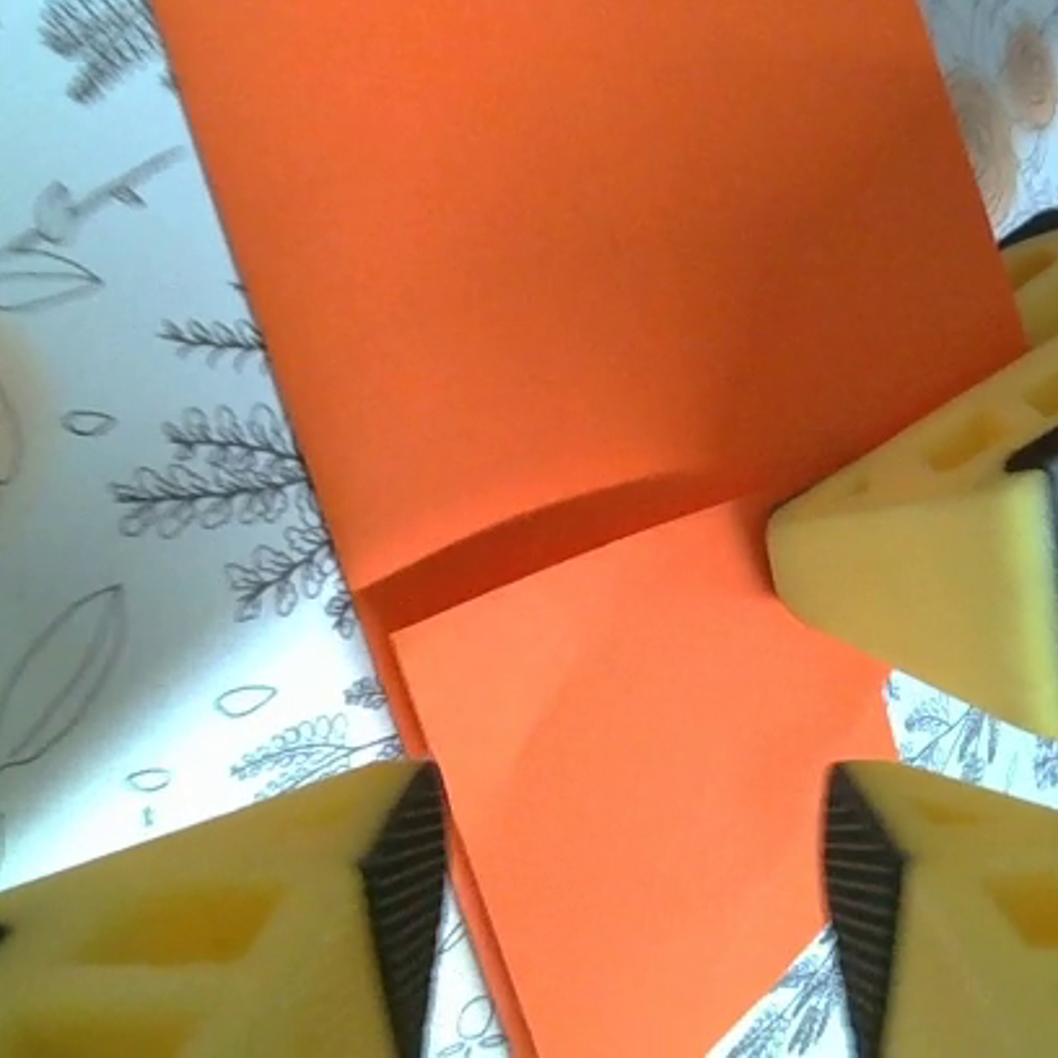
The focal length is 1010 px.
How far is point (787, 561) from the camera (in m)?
0.14
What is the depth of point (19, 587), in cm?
10.5
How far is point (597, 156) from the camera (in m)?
0.14
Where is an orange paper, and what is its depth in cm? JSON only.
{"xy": [574, 130], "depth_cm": 13.5}
